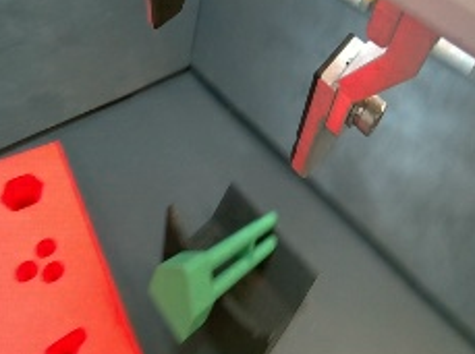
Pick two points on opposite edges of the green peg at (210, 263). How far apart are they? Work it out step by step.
Physical size: about 11.6 cm
Opposite edges: (162, 312), (255, 220)
Apparent size = sqrt((255 - 162)^2 + (312 - 220)^2) = 131 px
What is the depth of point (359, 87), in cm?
9.8
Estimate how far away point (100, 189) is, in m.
0.387
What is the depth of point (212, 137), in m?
0.480
